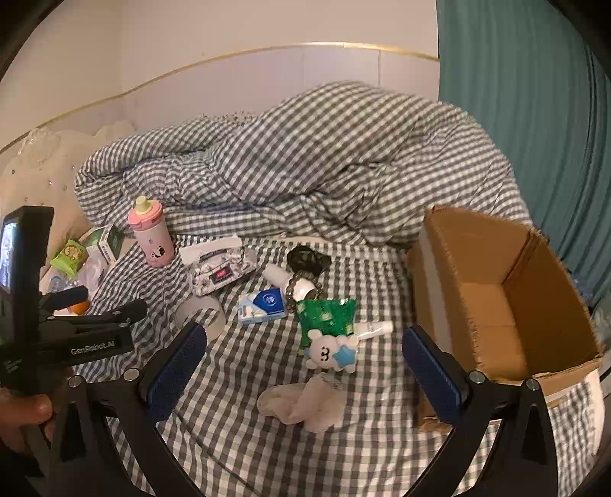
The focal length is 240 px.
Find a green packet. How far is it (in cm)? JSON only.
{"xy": [329, 316], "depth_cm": 31.8}
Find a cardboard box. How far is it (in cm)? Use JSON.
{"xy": [495, 297], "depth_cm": 33.3}
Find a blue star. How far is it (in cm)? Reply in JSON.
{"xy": [344, 356], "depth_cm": 26.4}
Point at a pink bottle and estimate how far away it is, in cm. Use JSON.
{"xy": [147, 221], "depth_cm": 39.9}
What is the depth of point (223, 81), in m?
1.000
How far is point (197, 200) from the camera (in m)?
0.487
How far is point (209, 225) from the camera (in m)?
0.511
